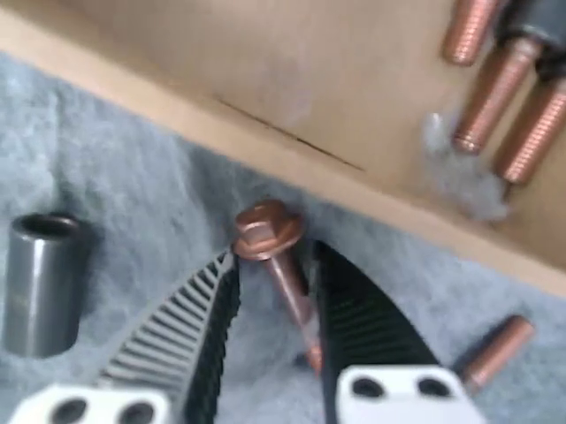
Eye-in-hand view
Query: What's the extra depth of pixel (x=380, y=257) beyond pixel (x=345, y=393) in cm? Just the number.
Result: 6.0
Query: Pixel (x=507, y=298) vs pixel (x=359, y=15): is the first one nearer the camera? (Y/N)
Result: N
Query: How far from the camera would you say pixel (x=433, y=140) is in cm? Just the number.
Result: 12.2
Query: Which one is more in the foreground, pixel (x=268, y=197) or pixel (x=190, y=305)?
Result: pixel (x=190, y=305)
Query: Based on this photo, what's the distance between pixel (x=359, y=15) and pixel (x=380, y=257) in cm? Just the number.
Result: 7.4
